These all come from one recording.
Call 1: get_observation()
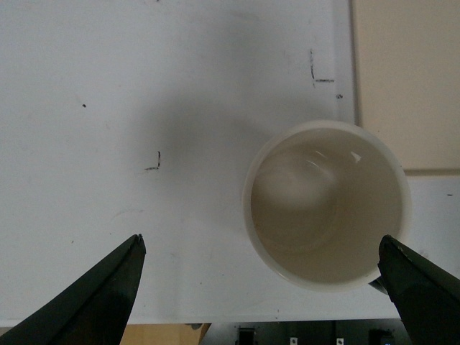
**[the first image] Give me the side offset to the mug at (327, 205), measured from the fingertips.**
right by 2.8 in

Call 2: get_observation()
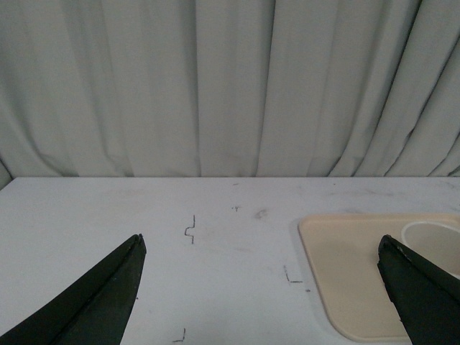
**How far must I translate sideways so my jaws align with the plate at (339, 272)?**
right by 5.8 in

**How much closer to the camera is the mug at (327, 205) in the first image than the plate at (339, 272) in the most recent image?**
6.6 in

